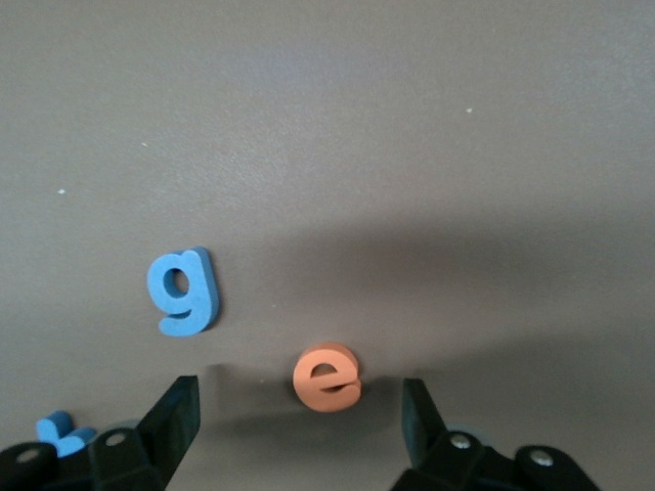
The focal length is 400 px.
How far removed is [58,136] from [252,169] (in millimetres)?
80

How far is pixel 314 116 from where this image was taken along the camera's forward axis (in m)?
0.148

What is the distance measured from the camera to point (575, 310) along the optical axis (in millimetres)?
148

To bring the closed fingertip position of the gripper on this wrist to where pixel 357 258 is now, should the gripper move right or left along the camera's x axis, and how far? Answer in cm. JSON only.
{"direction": "right", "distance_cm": 2.1}

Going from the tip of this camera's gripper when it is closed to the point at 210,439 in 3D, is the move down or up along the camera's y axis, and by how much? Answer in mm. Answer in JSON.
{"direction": "down", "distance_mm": 21}

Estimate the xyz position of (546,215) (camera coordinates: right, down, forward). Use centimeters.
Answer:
(8.0, -1.2, 14.6)

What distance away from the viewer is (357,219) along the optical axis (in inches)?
5.94

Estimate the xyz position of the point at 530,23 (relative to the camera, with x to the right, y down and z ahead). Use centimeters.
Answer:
(7.1, -8.0, 13.9)

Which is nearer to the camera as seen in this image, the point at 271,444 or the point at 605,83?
the point at 605,83

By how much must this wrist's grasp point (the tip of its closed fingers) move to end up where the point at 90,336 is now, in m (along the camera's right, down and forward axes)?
(-0.089, -0.023, 0.000)

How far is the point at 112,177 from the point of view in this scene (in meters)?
0.157

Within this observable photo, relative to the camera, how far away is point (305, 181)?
151 mm

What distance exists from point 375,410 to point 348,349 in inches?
1.08

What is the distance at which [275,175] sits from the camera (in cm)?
15.2

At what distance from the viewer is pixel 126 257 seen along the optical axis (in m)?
0.160

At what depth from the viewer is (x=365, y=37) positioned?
144 mm

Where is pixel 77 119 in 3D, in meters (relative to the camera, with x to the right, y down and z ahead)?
(-0.100, -0.051, 0.156)

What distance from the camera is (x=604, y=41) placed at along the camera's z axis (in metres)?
0.138

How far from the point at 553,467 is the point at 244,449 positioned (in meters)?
0.118

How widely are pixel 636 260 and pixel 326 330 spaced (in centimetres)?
11.8

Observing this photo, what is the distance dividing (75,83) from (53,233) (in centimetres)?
6.1

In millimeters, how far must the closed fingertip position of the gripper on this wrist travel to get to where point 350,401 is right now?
23

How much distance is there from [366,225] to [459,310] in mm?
48
